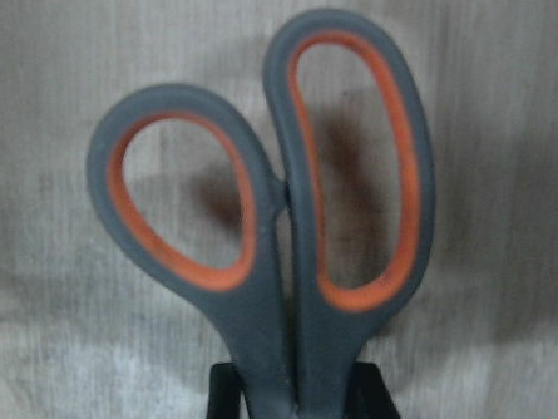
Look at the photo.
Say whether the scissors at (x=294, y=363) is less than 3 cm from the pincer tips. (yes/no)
Yes
